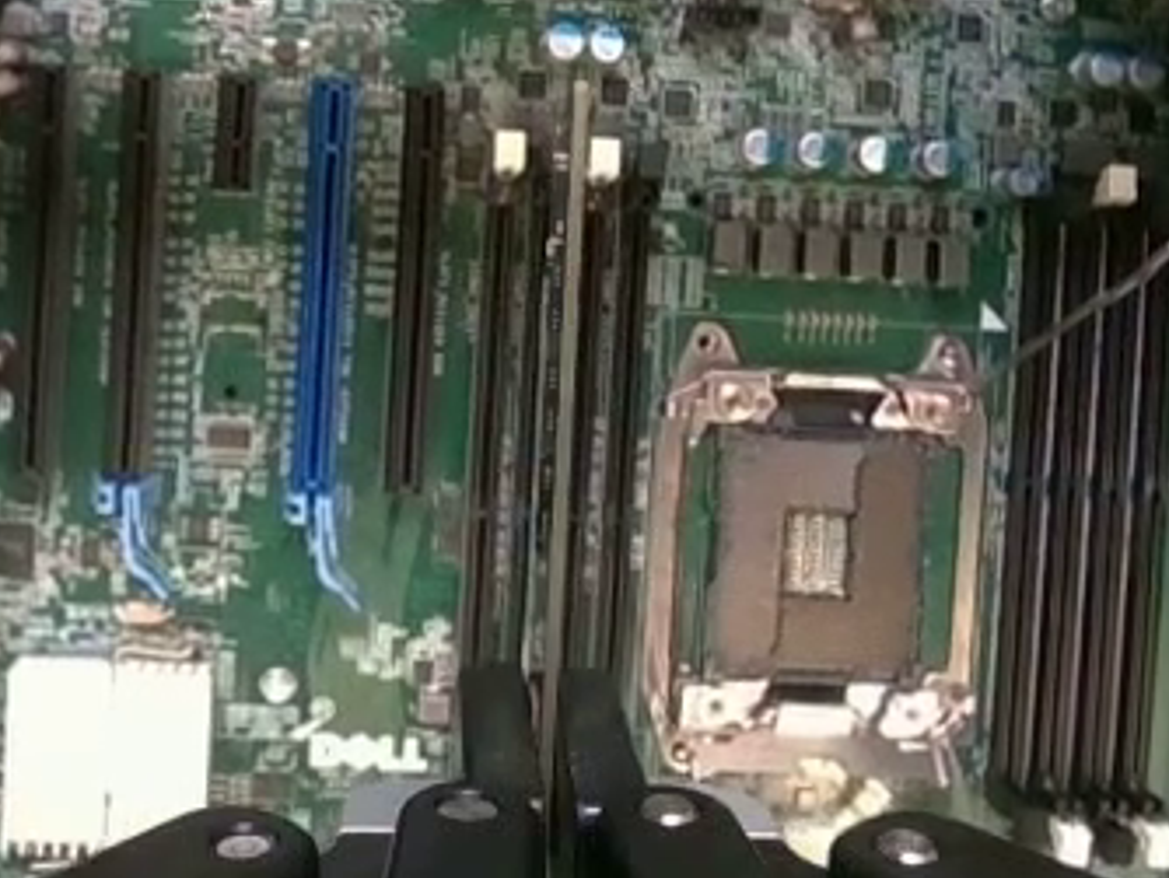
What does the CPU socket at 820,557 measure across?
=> Close to 3.0 in.
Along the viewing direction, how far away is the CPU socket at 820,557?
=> The camera is 12.4 in from the CPU socket at 820,557.
